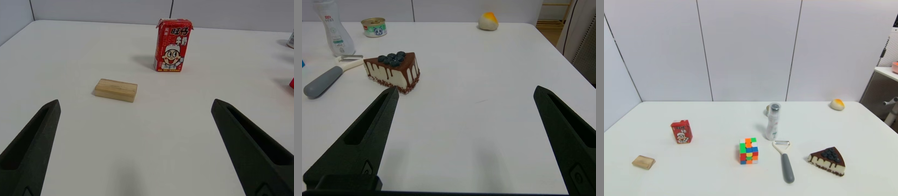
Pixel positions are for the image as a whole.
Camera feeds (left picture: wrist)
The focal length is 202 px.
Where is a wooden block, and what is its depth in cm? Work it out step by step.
Position in the image: (115, 90)
Edges: (95, 86), (136, 93)
Apparent span = √((136 − 95)² + (93 − 86)²) = 42 px
Physical span ≈ 6.3 cm
Distance = focal length × physical span ÷ apparent span = 202 × 6.3 ÷ 42 = 30.3 cm
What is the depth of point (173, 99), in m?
0.315
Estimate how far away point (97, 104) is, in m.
0.298
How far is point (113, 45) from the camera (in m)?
0.464
